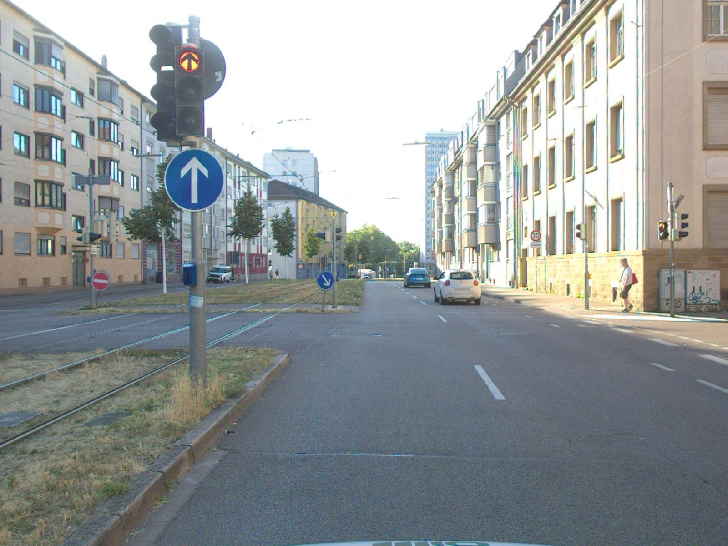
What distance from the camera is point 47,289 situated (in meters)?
46.9

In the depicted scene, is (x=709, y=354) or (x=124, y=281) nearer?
(x=709, y=354)

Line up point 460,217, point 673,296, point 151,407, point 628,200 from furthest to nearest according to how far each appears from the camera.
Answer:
point 460,217
point 628,200
point 673,296
point 151,407

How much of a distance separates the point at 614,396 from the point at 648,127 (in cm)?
1837

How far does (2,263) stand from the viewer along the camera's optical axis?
41.4 meters

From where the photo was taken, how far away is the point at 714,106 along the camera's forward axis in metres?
24.9

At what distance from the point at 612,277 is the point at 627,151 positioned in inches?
184

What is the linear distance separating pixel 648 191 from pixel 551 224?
13.1m

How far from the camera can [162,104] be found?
7.21 metres

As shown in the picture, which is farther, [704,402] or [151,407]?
[704,402]

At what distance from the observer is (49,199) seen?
46087 mm

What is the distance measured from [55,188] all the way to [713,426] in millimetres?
45898

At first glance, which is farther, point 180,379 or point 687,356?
point 687,356

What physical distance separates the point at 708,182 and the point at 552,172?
531 inches

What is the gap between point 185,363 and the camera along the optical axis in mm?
11132

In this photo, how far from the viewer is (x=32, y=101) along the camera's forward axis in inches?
1773

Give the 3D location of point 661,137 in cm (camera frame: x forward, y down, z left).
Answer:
(2482, -444, -1019)

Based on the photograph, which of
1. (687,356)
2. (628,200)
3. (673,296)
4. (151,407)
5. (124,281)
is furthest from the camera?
(124,281)

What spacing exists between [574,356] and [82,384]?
7871 mm

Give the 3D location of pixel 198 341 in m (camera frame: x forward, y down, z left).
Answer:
(14.60, 1.28, 3.25)

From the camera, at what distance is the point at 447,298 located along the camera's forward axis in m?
30.4

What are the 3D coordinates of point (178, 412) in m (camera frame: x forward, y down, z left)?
(6.60, 1.18, 1.65)

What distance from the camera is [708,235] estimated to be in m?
24.9
